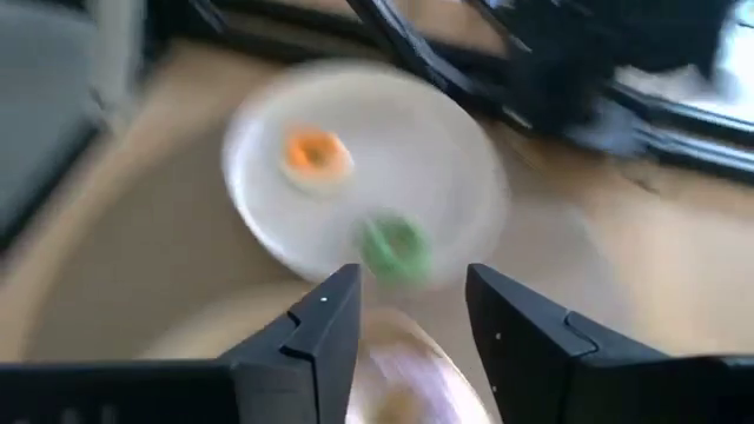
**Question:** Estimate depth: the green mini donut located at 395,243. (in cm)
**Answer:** About 25.0 cm from the camera.

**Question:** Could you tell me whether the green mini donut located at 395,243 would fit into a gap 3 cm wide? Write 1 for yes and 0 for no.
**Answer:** 0

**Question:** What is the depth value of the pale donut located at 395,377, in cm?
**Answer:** Maybe 18.6 cm.

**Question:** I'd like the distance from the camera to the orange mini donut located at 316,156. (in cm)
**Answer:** The orange mini donut located at 316,156 sits about 28.0 cm away.

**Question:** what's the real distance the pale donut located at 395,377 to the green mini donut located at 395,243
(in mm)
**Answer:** ~88 mm

